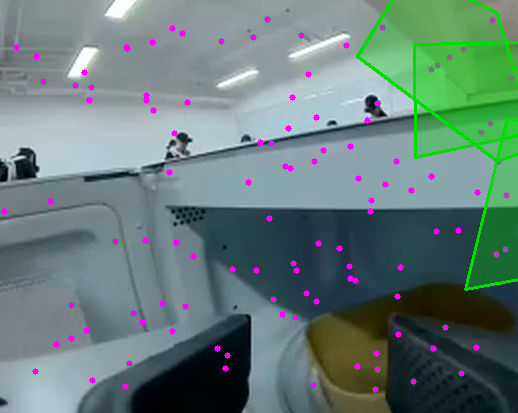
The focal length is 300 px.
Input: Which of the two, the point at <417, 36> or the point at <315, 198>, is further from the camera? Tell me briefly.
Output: The point at <417, 36> is the farther one.
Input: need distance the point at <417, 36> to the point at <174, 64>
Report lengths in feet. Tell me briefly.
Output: Looks like 17.7 feet.
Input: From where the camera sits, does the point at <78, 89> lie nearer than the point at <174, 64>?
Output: yes
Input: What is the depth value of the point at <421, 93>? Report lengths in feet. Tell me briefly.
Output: 15.4 feet.
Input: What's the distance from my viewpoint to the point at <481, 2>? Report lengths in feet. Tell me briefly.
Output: Approximately 11.3 feet.
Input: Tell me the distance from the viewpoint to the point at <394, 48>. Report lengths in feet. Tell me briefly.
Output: About 15.6 feet from the camera.
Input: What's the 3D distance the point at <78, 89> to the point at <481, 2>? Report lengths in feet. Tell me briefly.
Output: 25.0 feet
